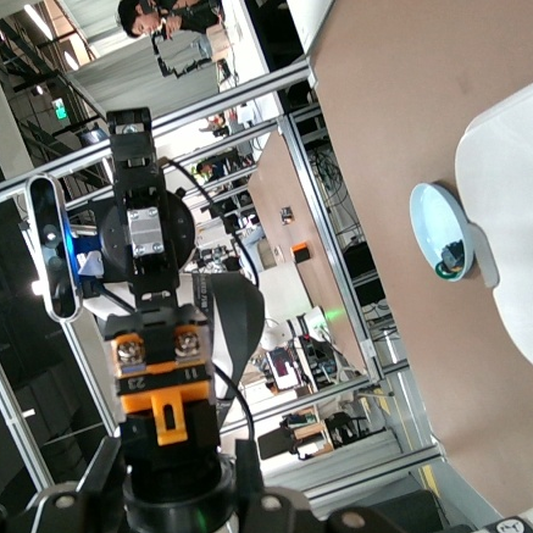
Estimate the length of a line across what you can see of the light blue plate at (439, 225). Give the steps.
Actual size ≈ 18.2 cm
Opposite edges: (423, 183), (461, 277)
Size in pixels = sqrt((461 - 423)^2 + (277 - 183)^2) = 101 px
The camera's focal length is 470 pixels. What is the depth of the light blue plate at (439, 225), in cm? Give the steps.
Distance from the camera = focal length * actual size / size in pixels = 470 * 18.2 / 101 = 84.7 cm
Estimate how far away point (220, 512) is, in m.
0.139
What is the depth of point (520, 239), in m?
0.386
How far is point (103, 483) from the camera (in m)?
0.129
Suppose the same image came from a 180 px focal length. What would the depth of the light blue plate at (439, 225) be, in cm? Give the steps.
Distance from the camera = focal length * actual size / size in pixels = 180 * 18.2 / 101 = 32.4 cm
